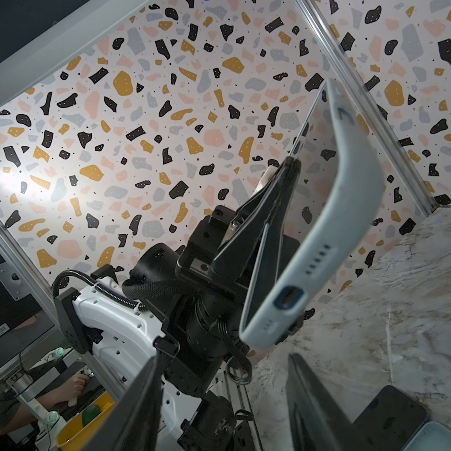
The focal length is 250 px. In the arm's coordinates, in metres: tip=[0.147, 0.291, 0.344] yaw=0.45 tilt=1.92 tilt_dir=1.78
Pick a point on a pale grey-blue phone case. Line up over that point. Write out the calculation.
Pale grey-blue phone case: pixel (327, 230)
Going straight down, the gripper lands: below the image
Error right in the image: about 0.048 m
Error up in the image: about -0.036 m (as if seen from straight overhead; perspective puts the point's pixel above the landing spot)
Image right, in the arm's axes = (cos(yaw), sin(yaw)) = (cos(0.45), sin(0.45)) = (0.900, 0.435)
Image up, in the arm's axes = (-sin(yaw), cos(yaw)) = (-0.435, 0.900)
Move = error right * image right + error up * image up = 0.048 * (0.900, 0.435) + (-0.036) * (-0.435, 0.900) = (0.059, -0.012) m
Target = tip + move = (0.147, 0.291) + (0.059, -0.012) = (0.206, 0.279) m
Distance to move = sqrt(0.059^2 + (-0.012)^2) = 0.060 m
Lined up before the move (within 0.02 m)? 0.060 >= 0.02, so no
